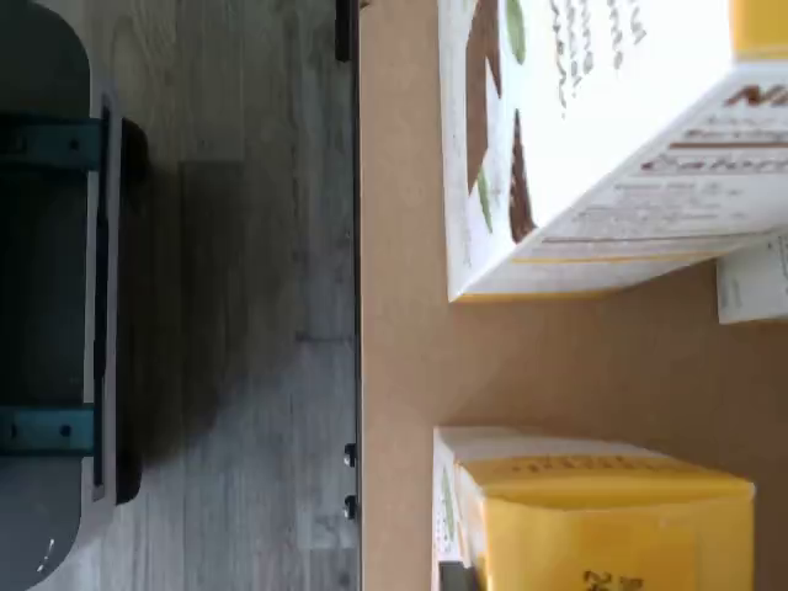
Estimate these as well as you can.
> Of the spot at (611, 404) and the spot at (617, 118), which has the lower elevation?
the spot at (611, 404)
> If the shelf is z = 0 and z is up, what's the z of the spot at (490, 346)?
0.000 meters
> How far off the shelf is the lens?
0.250 meters
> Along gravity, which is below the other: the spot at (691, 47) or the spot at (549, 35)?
the spot at (549, 35)
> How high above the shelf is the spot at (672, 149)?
0.173 meters
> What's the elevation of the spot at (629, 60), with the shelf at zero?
0.176 meters
